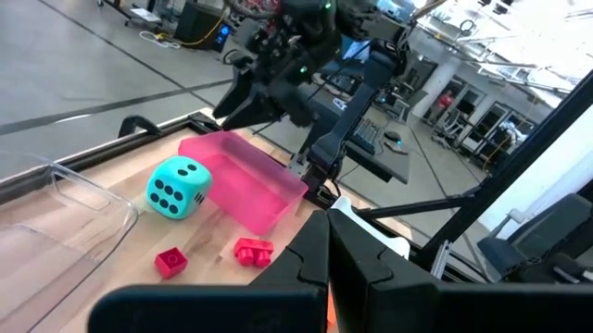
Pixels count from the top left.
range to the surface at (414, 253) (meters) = 0.808
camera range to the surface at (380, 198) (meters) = 3.010
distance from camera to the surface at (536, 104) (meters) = 4.253
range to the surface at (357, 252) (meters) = 0.072
